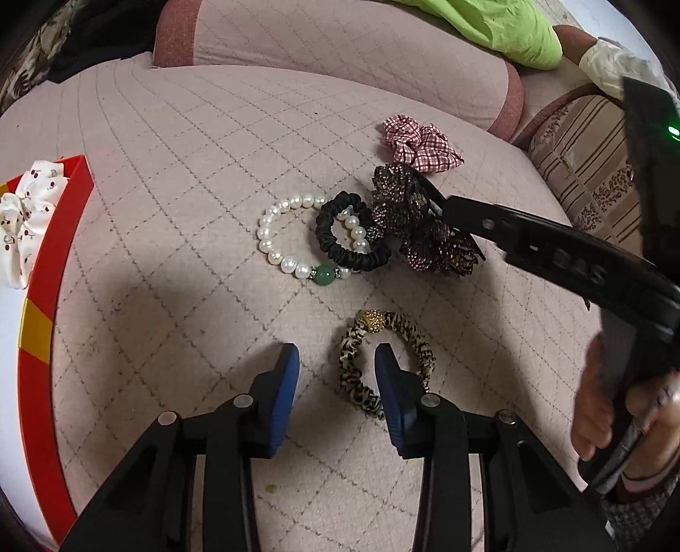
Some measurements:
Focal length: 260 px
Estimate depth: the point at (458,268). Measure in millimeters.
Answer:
About 171mm.
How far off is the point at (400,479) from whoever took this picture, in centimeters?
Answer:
Approximately 10.8cm.
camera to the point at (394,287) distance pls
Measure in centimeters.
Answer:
It's about 16.4cm away.
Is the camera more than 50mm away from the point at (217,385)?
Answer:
yes
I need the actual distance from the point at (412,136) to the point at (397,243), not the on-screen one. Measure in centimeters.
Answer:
They're about 11.6cm apart.
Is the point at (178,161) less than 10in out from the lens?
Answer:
yes
